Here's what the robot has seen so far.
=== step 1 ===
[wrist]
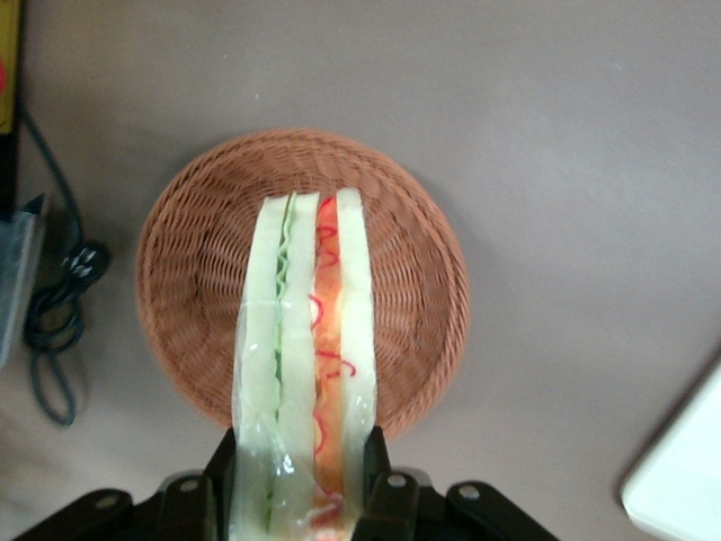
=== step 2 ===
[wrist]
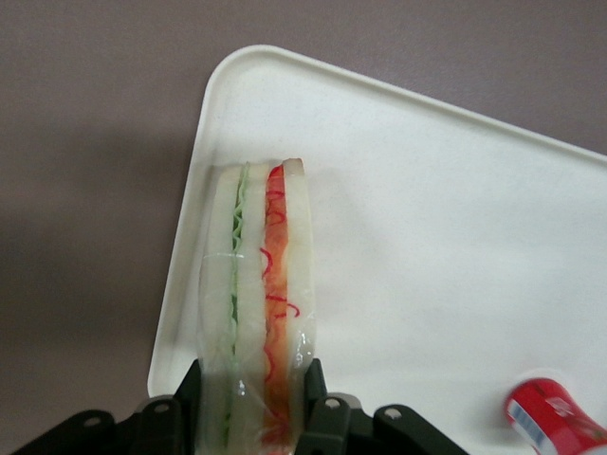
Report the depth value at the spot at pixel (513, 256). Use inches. 10.1 in
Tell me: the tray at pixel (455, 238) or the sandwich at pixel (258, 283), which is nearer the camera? the sandwich
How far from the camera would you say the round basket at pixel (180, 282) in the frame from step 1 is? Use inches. 16.1 in
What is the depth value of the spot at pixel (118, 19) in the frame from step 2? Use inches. 8.1 in
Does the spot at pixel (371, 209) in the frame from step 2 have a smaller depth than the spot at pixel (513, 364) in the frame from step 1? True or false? true
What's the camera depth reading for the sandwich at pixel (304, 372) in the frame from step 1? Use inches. 6.0 in
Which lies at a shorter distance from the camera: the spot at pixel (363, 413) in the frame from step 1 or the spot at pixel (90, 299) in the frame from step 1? the spot at pixel (363, 413) in the frame from step 1
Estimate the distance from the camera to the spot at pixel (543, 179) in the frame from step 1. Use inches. 14.7 in
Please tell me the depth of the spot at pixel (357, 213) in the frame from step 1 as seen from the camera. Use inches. 7.6 in
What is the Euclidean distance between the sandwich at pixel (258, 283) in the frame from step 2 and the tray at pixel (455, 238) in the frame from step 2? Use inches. 6.2 in
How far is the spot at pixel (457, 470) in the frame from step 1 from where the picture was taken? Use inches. 18.1 in
